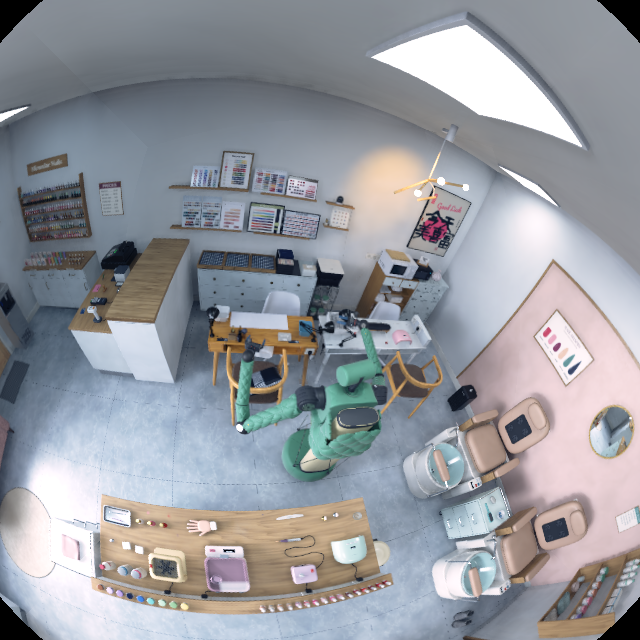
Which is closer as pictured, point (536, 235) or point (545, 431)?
point (545, 431)

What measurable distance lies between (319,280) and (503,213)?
2719 mm

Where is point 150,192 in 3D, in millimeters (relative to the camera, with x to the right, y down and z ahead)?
(-1921, -1445, 2192)

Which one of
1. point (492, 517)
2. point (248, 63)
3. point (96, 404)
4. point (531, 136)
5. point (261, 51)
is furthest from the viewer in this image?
point (96, 404)

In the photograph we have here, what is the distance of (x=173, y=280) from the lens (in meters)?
2.290

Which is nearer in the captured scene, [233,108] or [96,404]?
[233,108]

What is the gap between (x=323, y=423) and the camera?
4.940 feet

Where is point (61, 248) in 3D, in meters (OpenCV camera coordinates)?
(-3.698, -1.023, 2.195)

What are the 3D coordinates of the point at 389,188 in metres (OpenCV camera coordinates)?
(0.838, -1.586, 2.720)

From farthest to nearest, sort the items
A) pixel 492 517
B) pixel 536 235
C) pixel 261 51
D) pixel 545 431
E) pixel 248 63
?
pixel 536 235, pixel 545 431, pixel 492 517, pixel 248 63, pixel 261 51

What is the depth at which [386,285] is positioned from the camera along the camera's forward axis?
11.852ft

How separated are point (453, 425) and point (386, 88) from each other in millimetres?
3677

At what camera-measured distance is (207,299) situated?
2.992 m

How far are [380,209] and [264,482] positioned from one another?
129.30 inches

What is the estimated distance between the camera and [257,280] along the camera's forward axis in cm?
293.9

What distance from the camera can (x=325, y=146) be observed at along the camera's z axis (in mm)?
2270

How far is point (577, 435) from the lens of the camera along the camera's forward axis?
1.473m

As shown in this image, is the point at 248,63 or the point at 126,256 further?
the point at 126,256

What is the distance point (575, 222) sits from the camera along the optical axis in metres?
1.614

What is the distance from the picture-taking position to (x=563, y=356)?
1.826 metres

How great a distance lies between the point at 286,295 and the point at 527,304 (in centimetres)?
289.4

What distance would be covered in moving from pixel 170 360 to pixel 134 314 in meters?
0.722

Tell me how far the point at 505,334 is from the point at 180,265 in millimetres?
4005
